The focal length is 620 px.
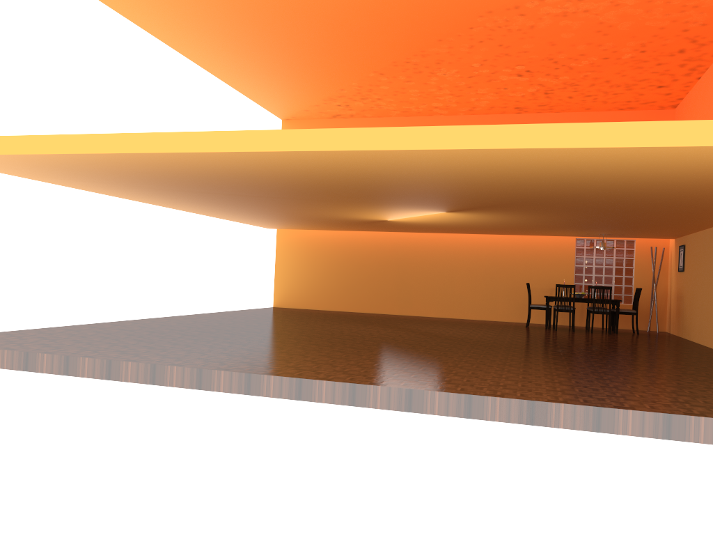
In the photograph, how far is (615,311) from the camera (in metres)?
10.7

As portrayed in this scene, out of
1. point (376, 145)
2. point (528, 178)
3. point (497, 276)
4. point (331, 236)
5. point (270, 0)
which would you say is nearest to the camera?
point (376, 145)

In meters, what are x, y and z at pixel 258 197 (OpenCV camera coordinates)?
(-1.23, -0.88, 7.76)

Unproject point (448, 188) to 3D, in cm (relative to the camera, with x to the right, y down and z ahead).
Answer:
(93, -80, 625)

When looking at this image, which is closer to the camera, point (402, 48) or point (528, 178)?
point (528, 178)

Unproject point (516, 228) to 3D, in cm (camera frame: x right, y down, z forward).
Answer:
(274, -66, 1057)

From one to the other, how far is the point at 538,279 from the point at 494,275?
85cm

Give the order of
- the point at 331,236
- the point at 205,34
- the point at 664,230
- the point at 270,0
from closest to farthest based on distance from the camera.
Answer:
the point at 270,0 → the point at 205,34 → the point at 664,230 → the point at 331,236

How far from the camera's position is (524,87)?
10.7 meters

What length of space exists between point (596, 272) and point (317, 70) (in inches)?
256

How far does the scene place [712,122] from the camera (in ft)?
12.9

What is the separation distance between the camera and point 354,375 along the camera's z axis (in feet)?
16.0

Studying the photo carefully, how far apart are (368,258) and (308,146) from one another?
8.59 metres

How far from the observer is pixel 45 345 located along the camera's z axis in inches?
228

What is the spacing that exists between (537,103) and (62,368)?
9585 millimetres

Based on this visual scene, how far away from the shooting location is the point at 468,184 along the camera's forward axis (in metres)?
5.92

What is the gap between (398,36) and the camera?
8.73 metres

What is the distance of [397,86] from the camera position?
36.2 ft

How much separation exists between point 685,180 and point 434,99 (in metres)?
7.08

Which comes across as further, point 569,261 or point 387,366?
point 569,261

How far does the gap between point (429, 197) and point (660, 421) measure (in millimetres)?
3712

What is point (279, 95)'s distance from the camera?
39.2 ft

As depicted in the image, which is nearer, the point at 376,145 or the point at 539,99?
the point at 376,145
